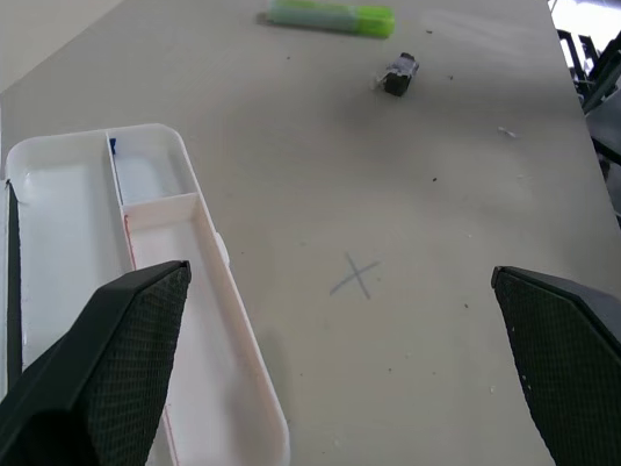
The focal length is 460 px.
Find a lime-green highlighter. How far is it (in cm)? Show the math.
Location: (361, 20)
Endpoints: (269, 7), (394, 23)
Apparent size = sqrt((394 - 269)^2 + (23 - 7)^2) = 126 px
Actual size ≈ 10.0 cm
Distance = focal length * actual size / apparent size = 460 * 10.0 / 126 = 36.5 cm
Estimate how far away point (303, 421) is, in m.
0.166
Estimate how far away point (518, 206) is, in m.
0.254
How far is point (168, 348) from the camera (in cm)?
9.1
